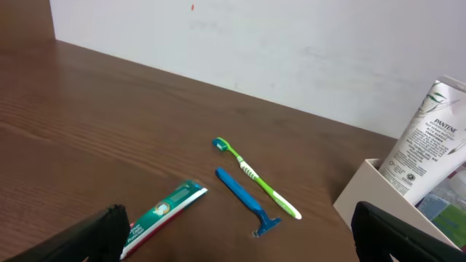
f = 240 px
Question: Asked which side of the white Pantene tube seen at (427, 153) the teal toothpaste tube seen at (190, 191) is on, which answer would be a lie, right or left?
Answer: right

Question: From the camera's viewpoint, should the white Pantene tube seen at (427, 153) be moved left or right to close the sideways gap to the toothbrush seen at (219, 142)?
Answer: left

